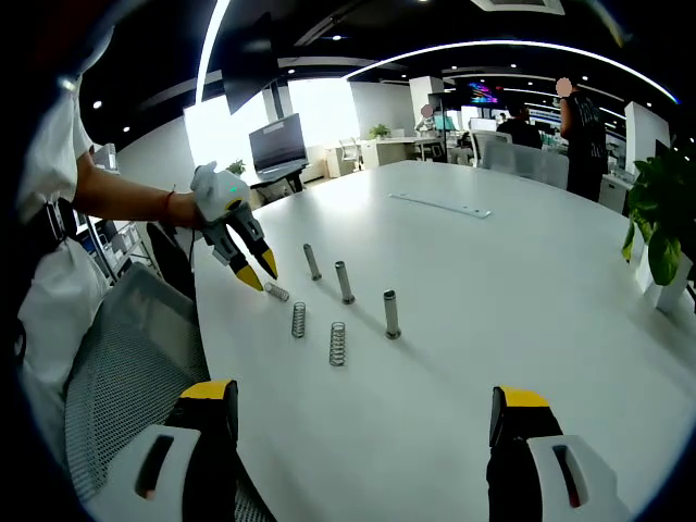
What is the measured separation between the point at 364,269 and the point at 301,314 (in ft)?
0.411

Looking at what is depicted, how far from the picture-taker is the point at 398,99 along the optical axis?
4.773 meters

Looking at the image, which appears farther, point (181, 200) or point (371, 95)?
point (371, 95)

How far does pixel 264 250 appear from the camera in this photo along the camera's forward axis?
0.339 metres

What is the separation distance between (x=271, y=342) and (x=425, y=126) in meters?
4.945

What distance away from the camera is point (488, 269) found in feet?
1.012

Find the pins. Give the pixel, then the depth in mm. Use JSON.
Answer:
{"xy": [345, 281], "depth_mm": 280}

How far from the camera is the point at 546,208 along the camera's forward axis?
1.541 ft

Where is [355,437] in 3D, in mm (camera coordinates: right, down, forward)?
(-3, 134, 160)

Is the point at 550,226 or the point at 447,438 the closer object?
the point at 447,438

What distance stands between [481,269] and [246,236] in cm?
36.3

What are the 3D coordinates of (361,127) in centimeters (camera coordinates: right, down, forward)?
(7.3, -355.5, 464.8)

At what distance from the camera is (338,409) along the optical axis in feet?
0.605

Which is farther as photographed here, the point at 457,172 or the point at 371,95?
the point at 371,95

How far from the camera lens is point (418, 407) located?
0.572 ft

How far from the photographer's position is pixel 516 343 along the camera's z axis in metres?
0.200

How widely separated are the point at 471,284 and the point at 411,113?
6833mm

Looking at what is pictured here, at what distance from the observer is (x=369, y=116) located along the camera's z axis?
4.620 m
